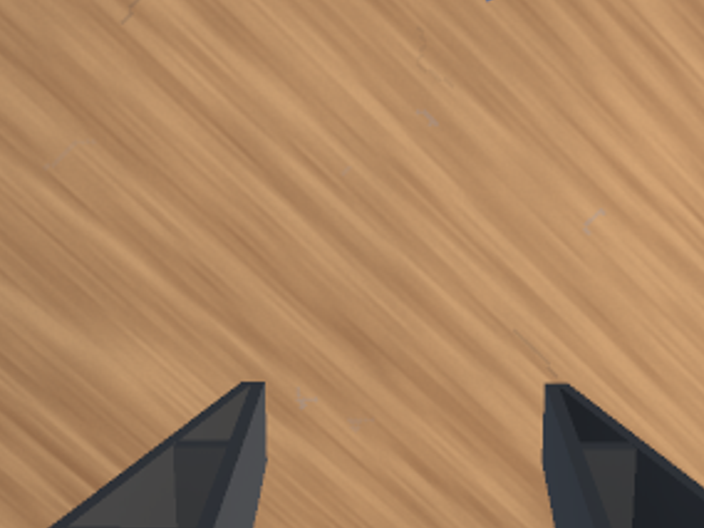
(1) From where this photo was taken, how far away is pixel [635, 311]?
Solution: approximately 20.3 cm
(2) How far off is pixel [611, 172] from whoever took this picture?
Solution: approximately 19.4 cm
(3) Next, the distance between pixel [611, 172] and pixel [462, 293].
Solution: approximately 3.5 cm
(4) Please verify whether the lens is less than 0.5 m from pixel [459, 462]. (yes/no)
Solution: yes
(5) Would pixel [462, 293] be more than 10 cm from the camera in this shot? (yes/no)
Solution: yes
